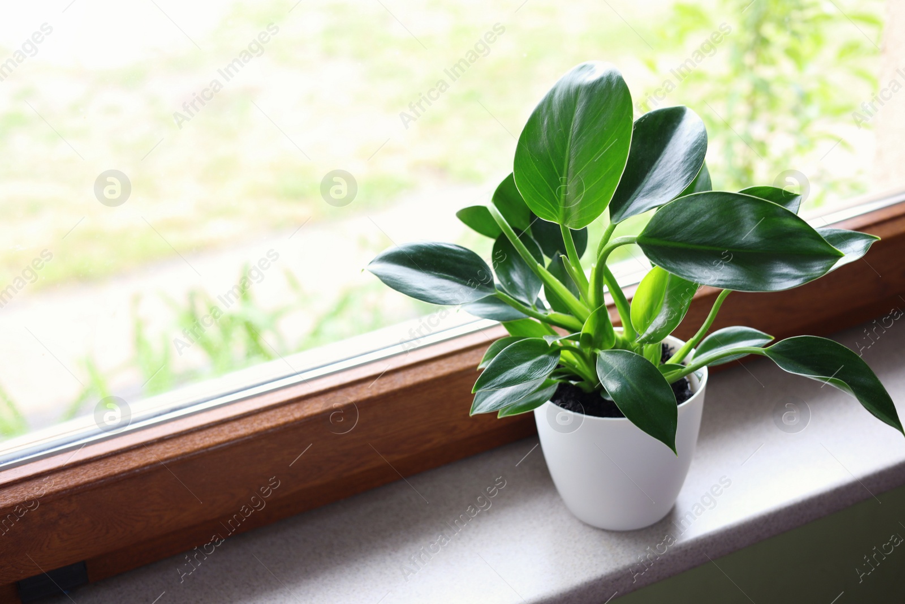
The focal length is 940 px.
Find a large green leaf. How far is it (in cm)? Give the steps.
Location: (735, 244)
Endpoints: (642, 231), (840, 256)
Span in the image = √((840 − 642)² + (256 − 231)²) = 200 px
True span ≈ 12.9 cm
Depth = focal length × true span / span in the image = 940 × 12.9 / 200 = 60.6 cm
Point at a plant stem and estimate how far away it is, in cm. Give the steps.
Location: (541, 269)
Endpoints: (488, 206), (586, 320)
Span in the image = √((586 − 488)² + (320 − 206)²) = 150 px
True span ≈ 11.5 cm
Depth = focal length × true span / span in the image = 940 × 11.5 / 150 = 72.1 cm
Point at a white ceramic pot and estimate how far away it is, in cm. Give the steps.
Location: (619, 461)
Endpoints: (550, 474), (693, 446)
Span in the image = √((693 − 550)² + (474 − 446)²) = 146 px
True span ≈ 11.7 cm
Depth = focal length × true span / span in the image = 940 × 11.7 / 146 = 75.3 cm
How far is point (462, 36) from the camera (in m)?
0.904
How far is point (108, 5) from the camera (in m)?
0.745
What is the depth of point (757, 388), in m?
0.980
